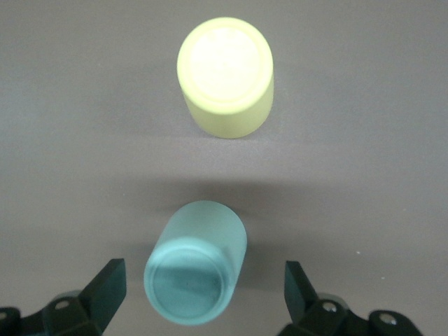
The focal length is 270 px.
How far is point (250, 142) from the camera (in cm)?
24.0
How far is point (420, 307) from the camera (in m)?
0.239
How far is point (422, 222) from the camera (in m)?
0.236
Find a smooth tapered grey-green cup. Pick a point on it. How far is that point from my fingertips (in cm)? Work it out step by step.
Where the fingertips would meet: at (207, 267), depth ≈ 16.4 cm
Smooth tapered grey-green cup: at (197, 269), depth ≈ 16.1 cm
Forward = object depth - fingertip depth = 16.1 - 16.4 = -0.3 cm
Right of the fingertips ≈ -0.6 cm
Down from the fingertips ≈ 0.0 cm
Distance = √(forward² + right² + down²) = √((-0.3)² + (-0.6)² + 0.0²) = 0.7 cm
